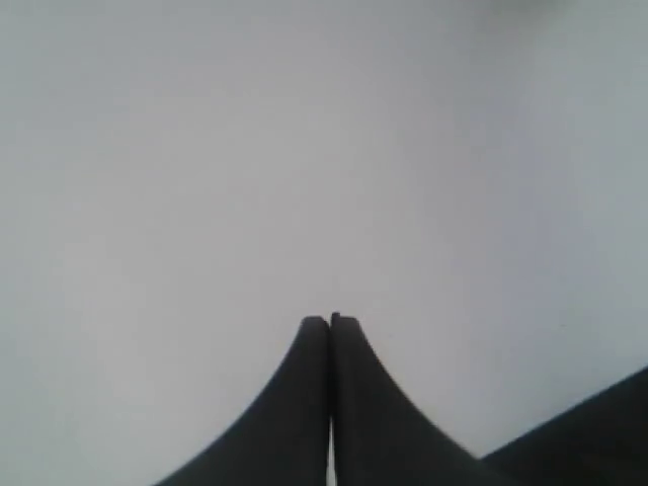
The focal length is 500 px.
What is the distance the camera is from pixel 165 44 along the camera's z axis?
9.27 inches

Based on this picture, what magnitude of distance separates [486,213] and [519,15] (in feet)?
0.346

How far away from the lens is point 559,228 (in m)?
0.270

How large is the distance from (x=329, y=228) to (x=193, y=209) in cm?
6.7

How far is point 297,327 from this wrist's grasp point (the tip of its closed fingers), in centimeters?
12.9

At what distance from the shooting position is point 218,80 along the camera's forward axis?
23.9cm

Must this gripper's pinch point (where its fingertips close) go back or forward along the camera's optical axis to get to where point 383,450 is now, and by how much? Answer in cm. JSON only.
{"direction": "back", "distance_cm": 5.3}

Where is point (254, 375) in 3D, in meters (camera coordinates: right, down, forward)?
(-0.033, 0.075, 0.243)

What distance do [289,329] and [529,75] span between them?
0.183 m

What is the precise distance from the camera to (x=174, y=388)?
9.31 inches

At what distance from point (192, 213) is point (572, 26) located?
22.2cm

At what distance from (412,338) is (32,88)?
0.215 m

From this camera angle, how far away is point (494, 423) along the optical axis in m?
0.263

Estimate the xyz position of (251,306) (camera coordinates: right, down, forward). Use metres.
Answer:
(-0.034, 0.042, 0.243)

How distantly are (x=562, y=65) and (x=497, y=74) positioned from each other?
0.123ft

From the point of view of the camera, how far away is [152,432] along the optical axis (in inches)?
9.26

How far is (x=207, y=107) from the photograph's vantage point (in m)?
0.238

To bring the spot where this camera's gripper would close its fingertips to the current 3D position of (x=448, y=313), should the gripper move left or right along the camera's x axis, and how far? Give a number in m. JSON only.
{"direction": "right", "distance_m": 0.064}

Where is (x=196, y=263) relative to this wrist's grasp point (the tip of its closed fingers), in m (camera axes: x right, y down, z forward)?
(-0.061, -0.011, 0.119)

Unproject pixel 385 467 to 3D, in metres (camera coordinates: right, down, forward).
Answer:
(0.008, 0.031, 0.062)

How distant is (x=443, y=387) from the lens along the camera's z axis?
25.9cm

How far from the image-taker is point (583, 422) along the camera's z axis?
27.2 cm
